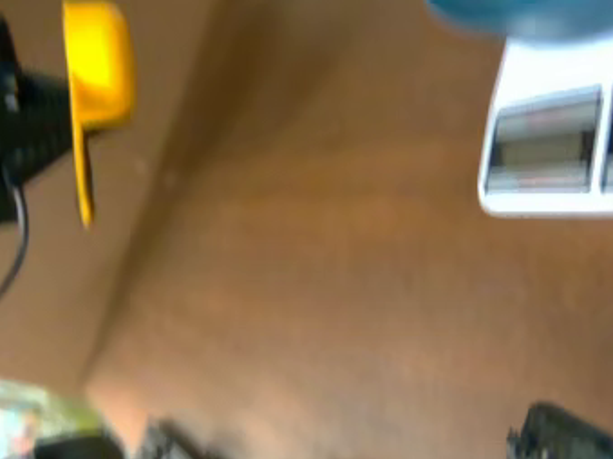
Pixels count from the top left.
- The surface at (452, 203) is how far from the camera in inches? Reply in plain English.
- About 16.5 in from the camera.
- The surface at (349, 78) is how far from the camera in inches? Reply in plain English.
- About 23.2 in from the camera.
- The surface at (243, 329) is how far from the camera in inches? Reply in plain English.
- About 23.2 in from the camera.
- The surface at (235, 183) is how far from the camera in inches? Reply in plain English.
- About 28.5 in from the camera.
- The surface at (103, 277) is how far from the camera in inches? Reply in plain English.
- About 37.8 in from the camera.
- The surface at (433, 127) is how far from the camera in inches? Reply in plain English.
- About 18.2 in from the camera.
- Let me know the depth of the surface at (568, 367). Give it in inches. Reply in plain English.
- I'd estimate 12.5 in.
- Estimate, in the real 3D scene, the distance from the surface at (433, 127) to the surface at (243, 329). Give it in inches. Reply in plain English.
- Around 10.7 in.
